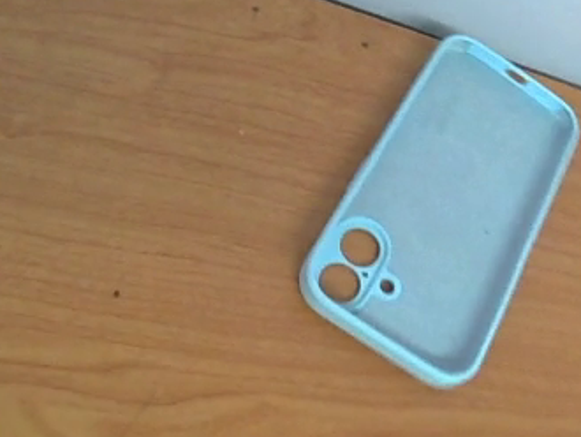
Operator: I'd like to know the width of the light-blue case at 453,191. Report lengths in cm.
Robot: 8 centimeters.
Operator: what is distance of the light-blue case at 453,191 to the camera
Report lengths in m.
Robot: 0.29 meters.
